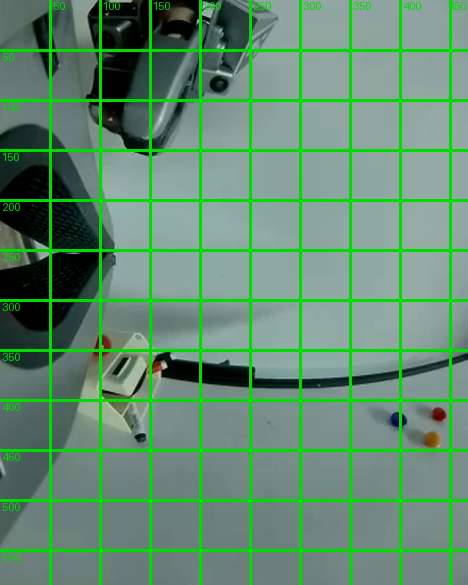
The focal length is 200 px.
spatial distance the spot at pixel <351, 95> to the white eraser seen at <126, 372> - 90.1cm.
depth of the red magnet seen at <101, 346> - 23.7cm.
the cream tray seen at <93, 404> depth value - 21.9cm.
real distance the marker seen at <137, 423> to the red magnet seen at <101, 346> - 11.9cm.
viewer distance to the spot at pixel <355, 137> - 48.6cm.
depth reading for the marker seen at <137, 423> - 24.5cm.
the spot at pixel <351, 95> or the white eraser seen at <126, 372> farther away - The spot at pixel <351, 95>.
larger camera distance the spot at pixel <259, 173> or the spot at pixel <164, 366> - The spot at pixel <259, 173>.
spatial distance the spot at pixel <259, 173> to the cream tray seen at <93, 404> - 68.4cm.
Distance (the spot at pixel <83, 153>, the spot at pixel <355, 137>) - 76.8cm.
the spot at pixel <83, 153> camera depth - 5.3cm.
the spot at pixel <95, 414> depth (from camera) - 23.2cm.
